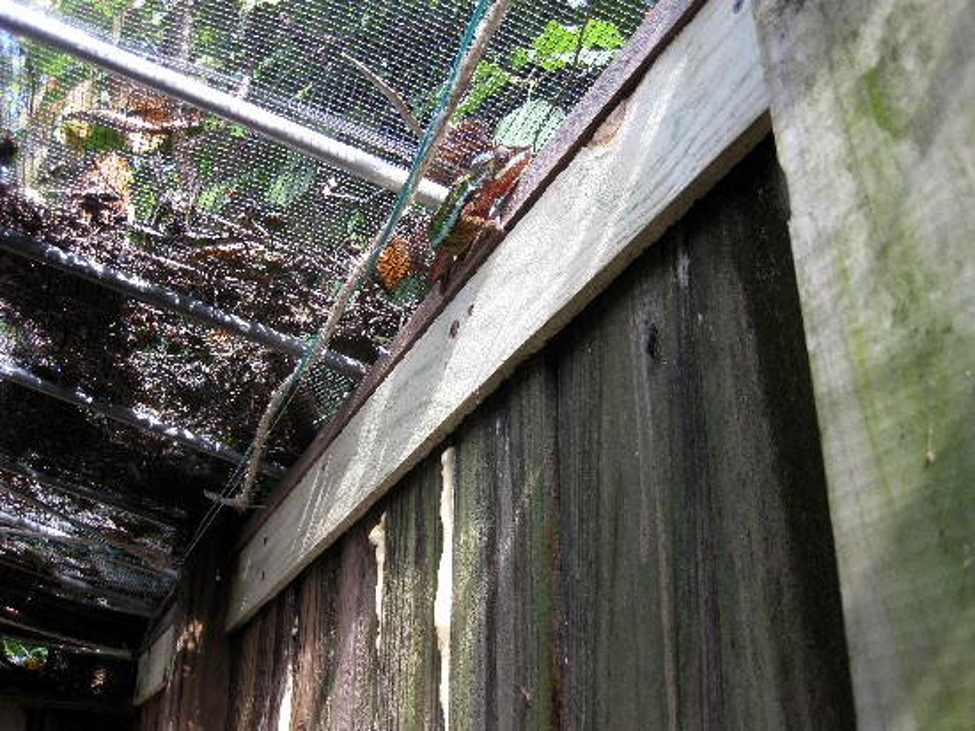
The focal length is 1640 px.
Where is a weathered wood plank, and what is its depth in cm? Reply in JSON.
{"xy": [155, 668], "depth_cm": 336.1}
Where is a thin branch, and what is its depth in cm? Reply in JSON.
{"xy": [387, 94], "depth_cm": 173.6}
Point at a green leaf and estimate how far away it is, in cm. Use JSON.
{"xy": [529, 125], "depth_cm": 174.1}
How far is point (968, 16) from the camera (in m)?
1.019
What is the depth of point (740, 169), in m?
1.270
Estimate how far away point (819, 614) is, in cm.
112.9
